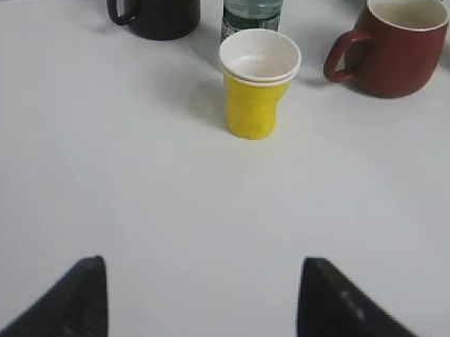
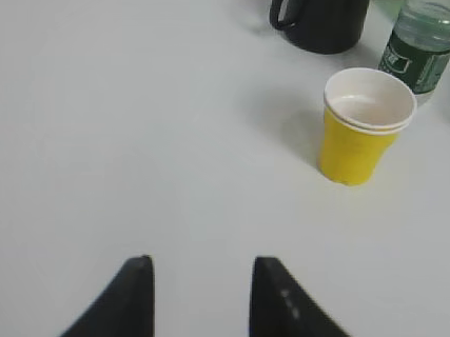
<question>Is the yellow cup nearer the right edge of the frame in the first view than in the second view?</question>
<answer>No</answer>
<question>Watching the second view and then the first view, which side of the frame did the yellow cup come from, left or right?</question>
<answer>Right</answer>
